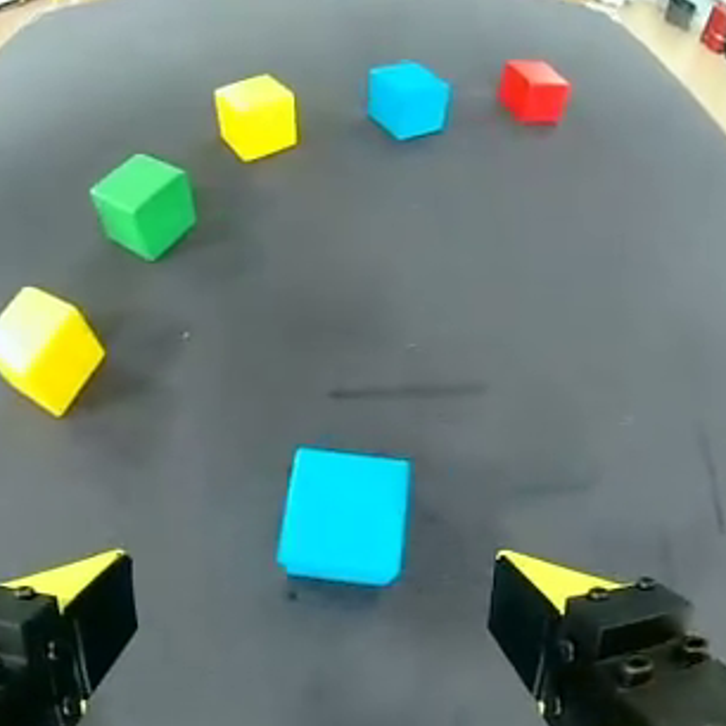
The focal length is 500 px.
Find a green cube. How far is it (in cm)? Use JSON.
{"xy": [143, 200], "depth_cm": 17.7}
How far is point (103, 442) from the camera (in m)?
0.16
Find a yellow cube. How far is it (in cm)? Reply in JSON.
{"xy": [39, 342], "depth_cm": 14.5}
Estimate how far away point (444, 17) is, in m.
0.34
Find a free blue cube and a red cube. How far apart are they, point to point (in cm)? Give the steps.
Free blue cube: at (349, 501), depth ≈ 12.4 cm
Red cube: at (535, 91), depth ≈ 23.7 cm
Difference across the image ≈ 22.9 cm
Depth difference = 23.7 − 12.4 = 11.3 cm
Straight-line distance = √(difference across the image² + depth difference²) = √(22.9² + 11.3²) = 25.5 cm
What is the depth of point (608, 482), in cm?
15.5
